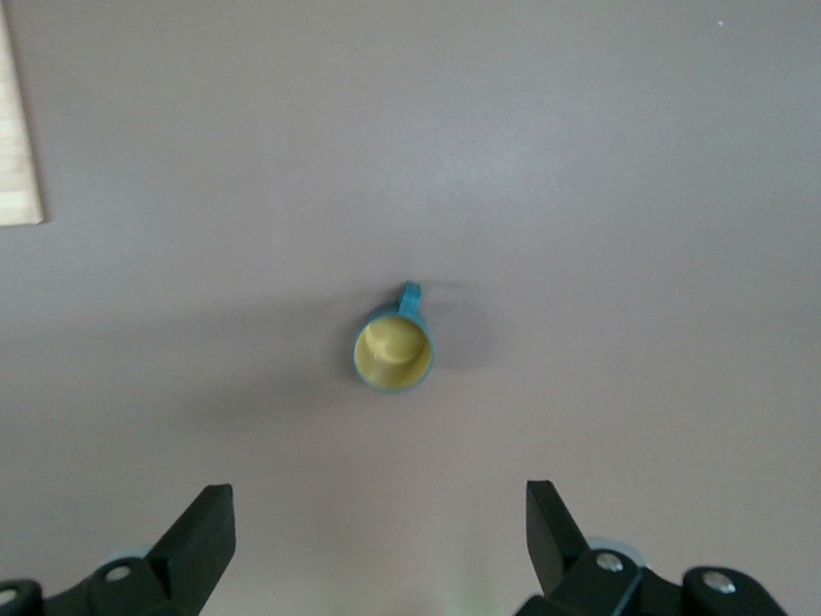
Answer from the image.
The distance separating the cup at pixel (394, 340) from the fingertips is 42.0 centimeters.
